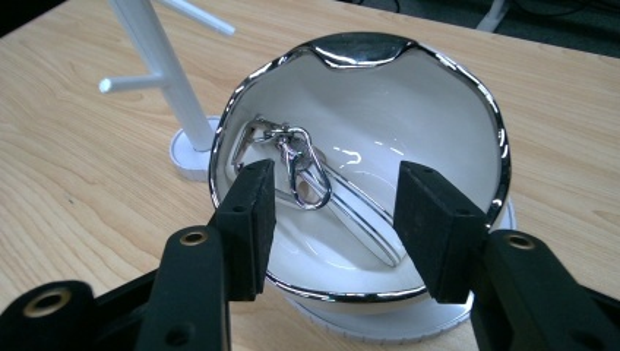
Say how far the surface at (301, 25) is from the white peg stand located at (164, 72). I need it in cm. 21.8
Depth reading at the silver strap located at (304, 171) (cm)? 17.4
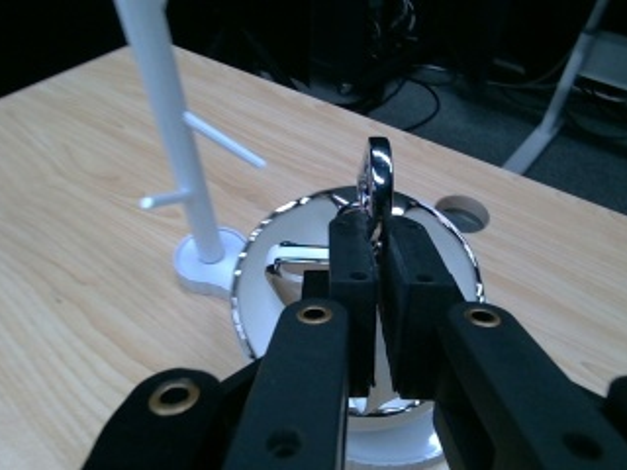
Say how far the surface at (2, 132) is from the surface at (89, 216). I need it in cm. 20.3
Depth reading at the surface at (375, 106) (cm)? 168.4
